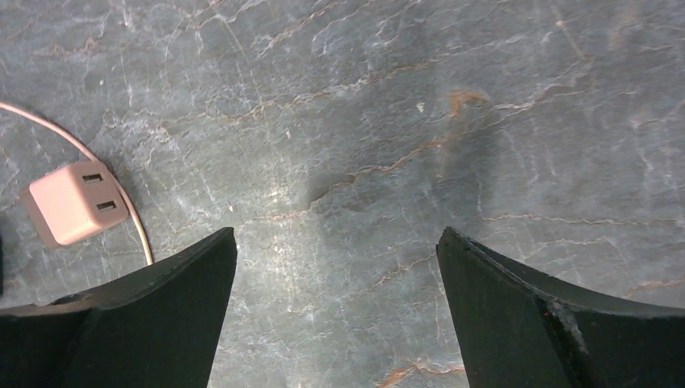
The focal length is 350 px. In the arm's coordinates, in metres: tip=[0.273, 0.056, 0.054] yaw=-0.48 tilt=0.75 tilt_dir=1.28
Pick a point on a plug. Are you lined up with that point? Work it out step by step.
Plug: pixel (72, 201)
Spot straight below the gripper: (352, 212)
Gap right in the image ≈ -0.156 m
Gap up in the image ≈ 0.005 m
Image right, in the arm's axes = (cos(yaw), sin(yaw)) = (cos(-0.48), sin(-0.48)) = (0.887, -0.462)
Image up, in the arm's axes = (-sin(yaw), cos(yaw)) = (0.462, 0.887)
Move = gap right * image right + gap up * image up = -0.156 * (0.887, -0.462) + 0.005 * (0.462, 0.887) = (-0.136, 0.077) m
Target = tip + move = (0.273, 0.056) + (-0.136, 0.077) = (0.137, 0.133) m
Distance to move = sqrt((-0.136)^2 + 0.077^2) = 0.156 m
Lined up (within 0.02 m)? 0.156 >= 0.02, so no
